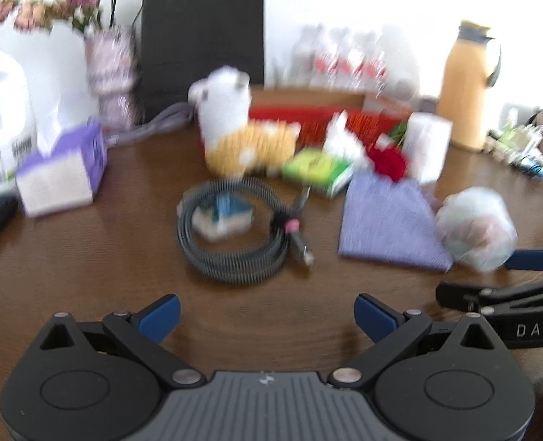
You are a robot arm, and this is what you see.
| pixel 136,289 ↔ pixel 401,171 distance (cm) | 29 |
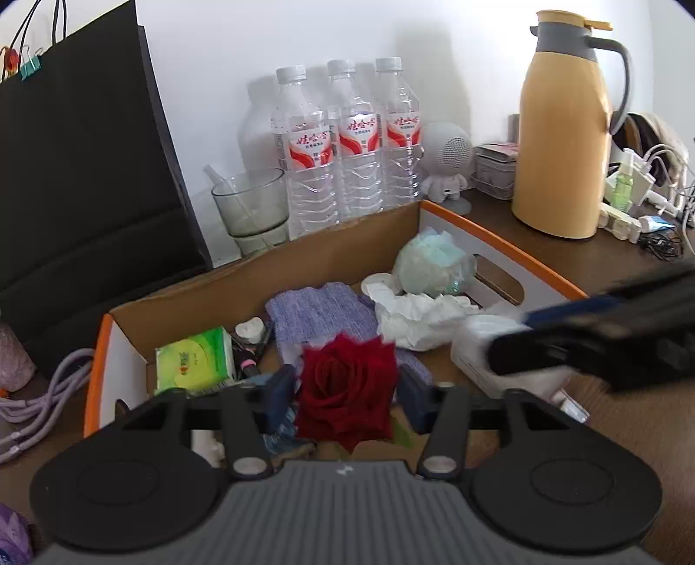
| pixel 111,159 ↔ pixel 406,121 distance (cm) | 33 |
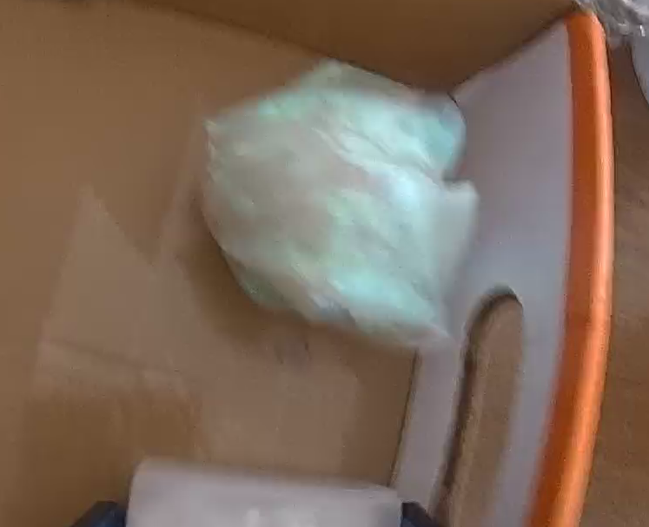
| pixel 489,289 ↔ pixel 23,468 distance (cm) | 13 |
